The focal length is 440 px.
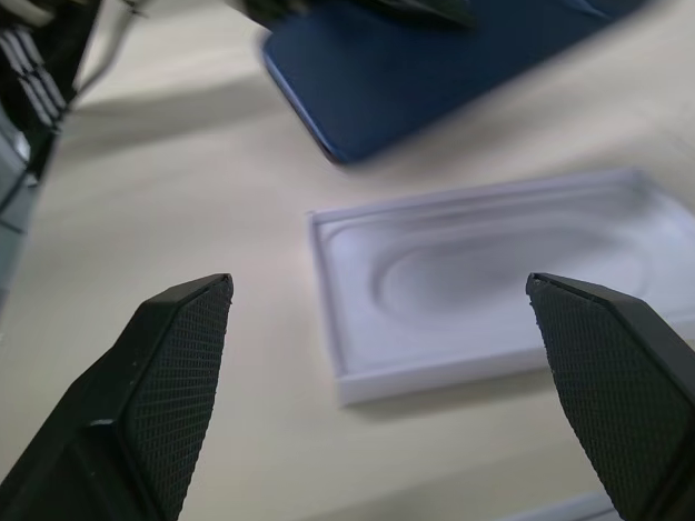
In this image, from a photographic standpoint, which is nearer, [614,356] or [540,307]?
[614,356]

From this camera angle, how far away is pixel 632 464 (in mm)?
67

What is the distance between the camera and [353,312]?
0.604ft

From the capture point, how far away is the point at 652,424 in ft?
0.21

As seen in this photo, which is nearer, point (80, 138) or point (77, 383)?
point (77, 383)

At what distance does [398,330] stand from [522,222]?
88 millimetres

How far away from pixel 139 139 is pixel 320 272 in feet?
0.60

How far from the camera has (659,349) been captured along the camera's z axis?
0.07 meters

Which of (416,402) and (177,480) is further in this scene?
(416,402)

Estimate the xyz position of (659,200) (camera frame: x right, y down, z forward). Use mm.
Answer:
(155, -30, 217)

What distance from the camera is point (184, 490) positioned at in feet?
0.23

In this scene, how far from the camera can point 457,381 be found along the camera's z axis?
0.528 ft

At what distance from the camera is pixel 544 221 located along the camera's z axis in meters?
0.21

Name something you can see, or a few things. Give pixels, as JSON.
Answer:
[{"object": "phone", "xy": [436, 74]}]

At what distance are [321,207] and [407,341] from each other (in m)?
0.09

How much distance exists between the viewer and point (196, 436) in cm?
7.7

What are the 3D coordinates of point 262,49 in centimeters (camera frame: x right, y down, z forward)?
(-3.4, -8.5, 17.4)

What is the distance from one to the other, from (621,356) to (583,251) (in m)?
0.14
